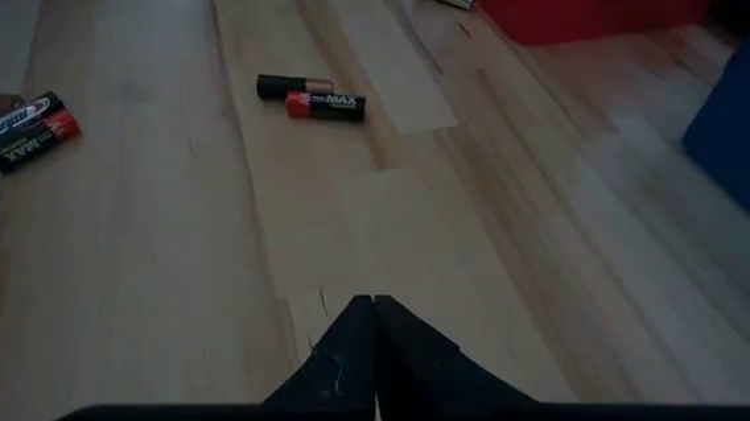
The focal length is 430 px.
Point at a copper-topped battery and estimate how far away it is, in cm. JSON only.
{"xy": [276, 86], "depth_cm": 27.0}
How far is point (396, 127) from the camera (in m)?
0.266
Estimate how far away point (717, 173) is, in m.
0.241
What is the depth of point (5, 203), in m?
0.230
